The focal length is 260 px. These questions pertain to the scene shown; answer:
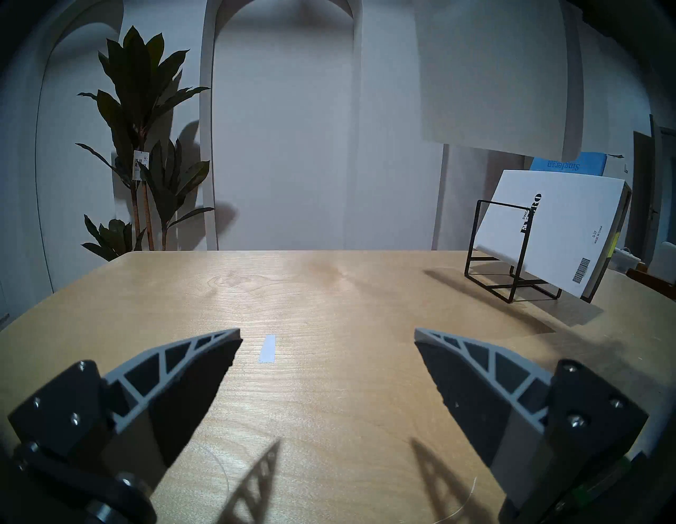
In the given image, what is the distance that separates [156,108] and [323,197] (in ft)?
3.10

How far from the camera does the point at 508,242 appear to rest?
0.40 meters

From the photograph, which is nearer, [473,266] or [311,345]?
[311,345]

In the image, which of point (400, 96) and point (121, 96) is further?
point (400, 96)

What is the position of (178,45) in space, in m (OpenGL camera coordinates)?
(-0.754, 1.048, -1.021)

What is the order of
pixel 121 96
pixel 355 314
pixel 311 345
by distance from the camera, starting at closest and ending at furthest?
pixel 311 345, pixel 355 314, pixel 121 96

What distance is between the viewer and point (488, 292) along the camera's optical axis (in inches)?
15.64

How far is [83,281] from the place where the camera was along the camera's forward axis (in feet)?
1.21

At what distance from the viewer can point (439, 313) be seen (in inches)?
12.95

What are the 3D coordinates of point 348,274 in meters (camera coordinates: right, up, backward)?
(0.029, -0.025, -0.457)

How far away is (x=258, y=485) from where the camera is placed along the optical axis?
4.97 inches

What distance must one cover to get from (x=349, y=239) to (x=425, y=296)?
1.15m

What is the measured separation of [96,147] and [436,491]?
196.7cm

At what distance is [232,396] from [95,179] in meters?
1.80

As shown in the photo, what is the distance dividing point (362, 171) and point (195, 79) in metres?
0.95

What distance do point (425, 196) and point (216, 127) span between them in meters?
1.24

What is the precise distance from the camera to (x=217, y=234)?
150.7 cm

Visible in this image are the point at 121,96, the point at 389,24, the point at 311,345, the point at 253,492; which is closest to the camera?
the point at 253,492

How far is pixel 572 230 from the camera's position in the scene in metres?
0.30

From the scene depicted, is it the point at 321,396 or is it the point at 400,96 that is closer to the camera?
the point at 321,396

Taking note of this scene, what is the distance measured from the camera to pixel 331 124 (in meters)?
1.42

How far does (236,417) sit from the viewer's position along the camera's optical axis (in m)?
0.17

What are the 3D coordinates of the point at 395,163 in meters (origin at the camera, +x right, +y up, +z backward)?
(0.343, 0.525, -1.363)
